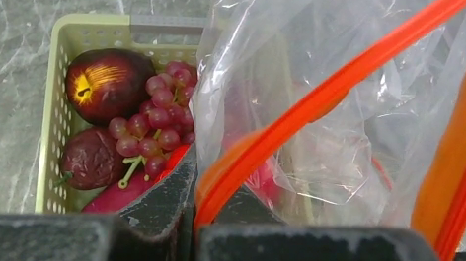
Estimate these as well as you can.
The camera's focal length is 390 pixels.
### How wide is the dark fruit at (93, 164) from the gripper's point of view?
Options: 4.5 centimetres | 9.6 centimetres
4.5 centimetres

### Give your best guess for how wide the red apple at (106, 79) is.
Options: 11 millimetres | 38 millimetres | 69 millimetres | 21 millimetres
69 millimetres

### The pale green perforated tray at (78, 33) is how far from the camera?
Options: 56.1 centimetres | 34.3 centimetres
34.3 centimetres

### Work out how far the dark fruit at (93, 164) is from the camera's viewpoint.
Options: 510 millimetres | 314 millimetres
314 millimetres

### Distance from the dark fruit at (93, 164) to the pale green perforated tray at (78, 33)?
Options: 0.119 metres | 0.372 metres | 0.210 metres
0.119 metres

